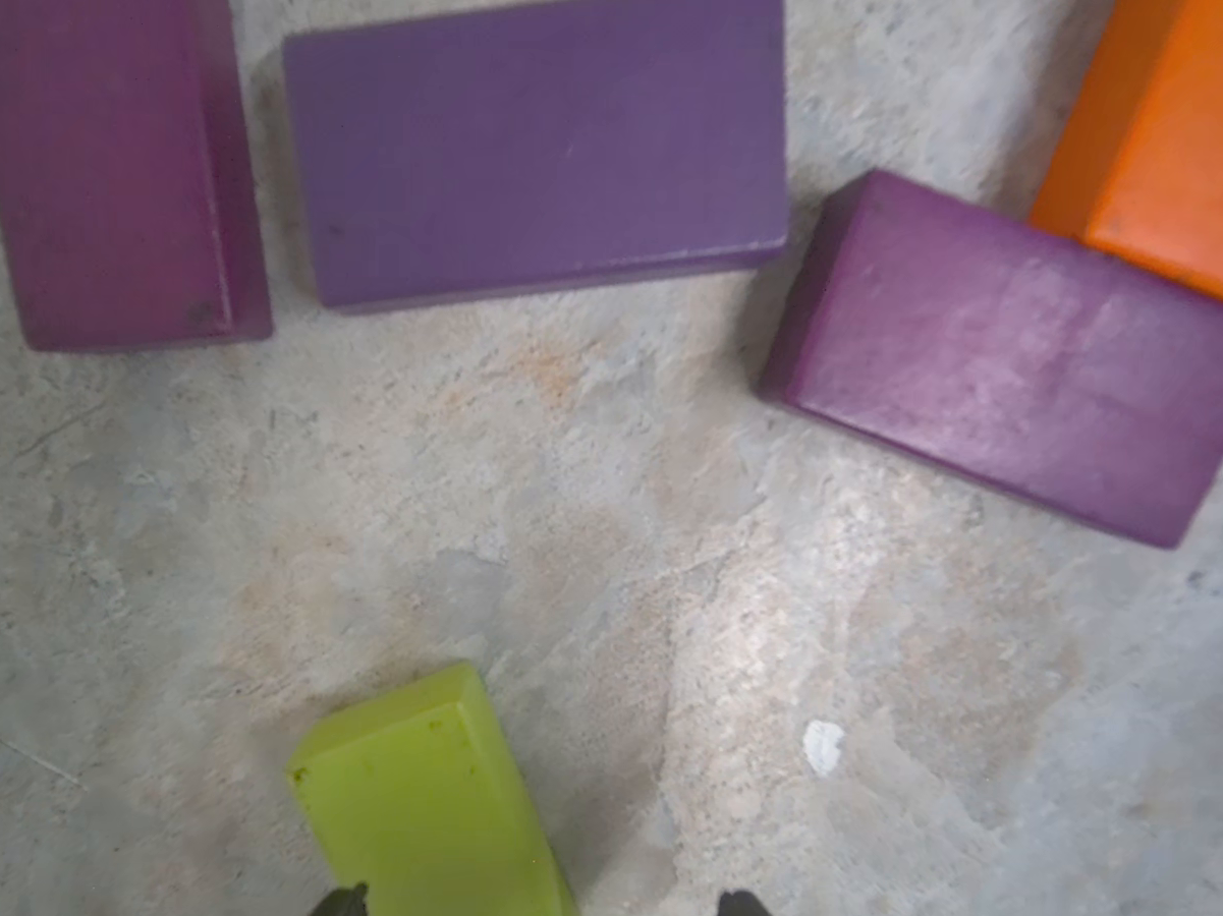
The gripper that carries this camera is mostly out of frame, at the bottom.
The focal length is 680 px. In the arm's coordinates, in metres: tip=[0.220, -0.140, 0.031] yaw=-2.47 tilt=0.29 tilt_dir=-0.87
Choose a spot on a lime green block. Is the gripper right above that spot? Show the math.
Lime green block: at (413, 799)
Going straight down, the gripper lands at: (547, 880)
Gap right in the picture ≈ -0.019 m
Gap up in the picture ≈ 0.014 m
Picture right, in the arm's axes = (cos(yaw), sin(yaw)) = (cos(-2.47), sin(-2.47)) = (-0.783, -0.622)
Picture up, in the arm's axes = (-sin(yaw), cos(yaw)) = (0.622, -0.783)
Move = gap right × picture right + gap up × picture up = -0.019 × (-0.783, -0.622) + 0.014 × (0.622, -0.783) = (0.024, 0.001) m
Target = tip + move = (0.220, -0.140) + (0.024, 0.001) = (0.244, -0.139) m
Distance to move = √(0.024² + 0.001²) = 0.024 m
Lined up (within 0.02 m)? 0.024 ≥ 0.02, so no
